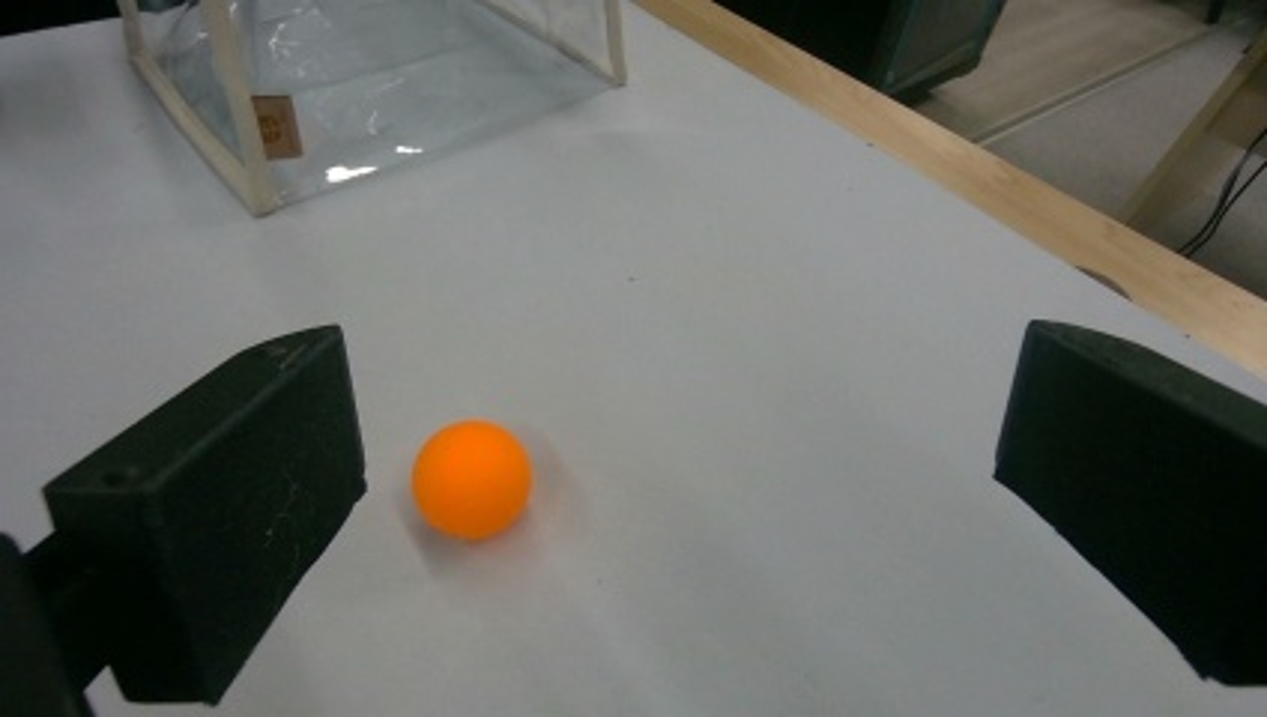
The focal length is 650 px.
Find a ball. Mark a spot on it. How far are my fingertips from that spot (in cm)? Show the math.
Where the fingertips would meet: at (683, 396), depth ≈ 11.2 cm
Ball: at (470, 479), depth ≈ 20.8 cm
Forward = object depth − fingertip depth = 20.8 − 11.2 = 9.6 cm
Right of the fingertips ≈ -6.1 cm
Down from the fingertips ≈ 3.2 cm
Total distance = √(forward² + right² + down²) = √(9.6² + (-6.1)² + 3.2²) = 11.8 cm
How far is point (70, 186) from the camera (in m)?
0.340
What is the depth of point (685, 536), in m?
0.235
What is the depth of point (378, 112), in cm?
40.5
